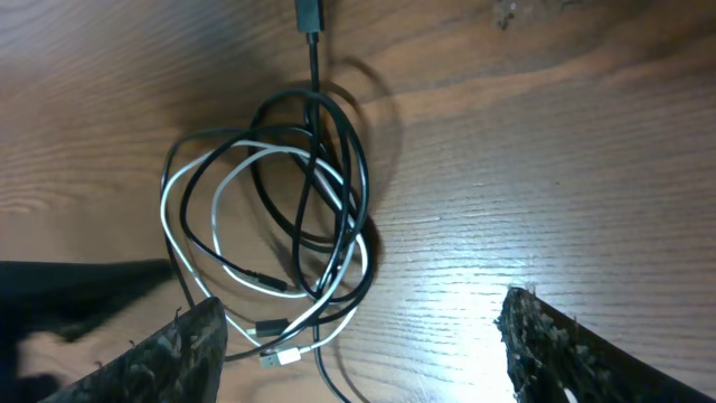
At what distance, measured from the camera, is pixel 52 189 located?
445mm

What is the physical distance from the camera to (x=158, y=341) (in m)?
0.068

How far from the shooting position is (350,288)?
0.256 meters

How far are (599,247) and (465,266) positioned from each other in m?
0.067

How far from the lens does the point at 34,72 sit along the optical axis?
402 millimetres

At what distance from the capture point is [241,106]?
0.879 ft

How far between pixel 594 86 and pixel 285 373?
0.301 m

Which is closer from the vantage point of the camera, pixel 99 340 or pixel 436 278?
pixel 436 278

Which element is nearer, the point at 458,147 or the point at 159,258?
the point at 458,147

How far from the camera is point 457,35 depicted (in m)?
0.187

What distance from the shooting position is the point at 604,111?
0.540 feet

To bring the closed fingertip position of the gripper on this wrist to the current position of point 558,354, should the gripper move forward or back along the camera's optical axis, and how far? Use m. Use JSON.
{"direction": "back", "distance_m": 0.025}

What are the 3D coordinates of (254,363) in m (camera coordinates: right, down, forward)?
(-0.091, 0.148, 0.329)

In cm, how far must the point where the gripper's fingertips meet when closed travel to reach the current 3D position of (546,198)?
13.7

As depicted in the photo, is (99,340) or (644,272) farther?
(99,340)

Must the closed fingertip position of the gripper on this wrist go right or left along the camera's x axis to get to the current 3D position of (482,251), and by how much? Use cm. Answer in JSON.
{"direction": "right", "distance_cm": 7.3}

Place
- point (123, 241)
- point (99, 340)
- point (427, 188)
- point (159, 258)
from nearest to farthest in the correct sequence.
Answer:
point (427, 188) < point (159, 258) < point (123, 241) < point (99, 340)

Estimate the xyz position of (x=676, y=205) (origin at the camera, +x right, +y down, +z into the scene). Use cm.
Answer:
(14.3, 0.2, 16.0)

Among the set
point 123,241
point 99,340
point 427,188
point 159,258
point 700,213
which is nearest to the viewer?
point 700,213

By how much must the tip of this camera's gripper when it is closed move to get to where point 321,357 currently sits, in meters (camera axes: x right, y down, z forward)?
(-0.026, 0.089, 0.191)

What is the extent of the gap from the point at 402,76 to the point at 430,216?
83mm

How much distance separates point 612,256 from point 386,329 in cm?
14.2

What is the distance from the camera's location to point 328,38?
0.730ft

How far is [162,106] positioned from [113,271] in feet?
0.590

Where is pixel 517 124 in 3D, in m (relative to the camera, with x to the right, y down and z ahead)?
(0.082, -0.038, 0.183)

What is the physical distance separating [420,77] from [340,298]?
0.495ft

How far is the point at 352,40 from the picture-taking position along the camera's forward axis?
21.5 cm
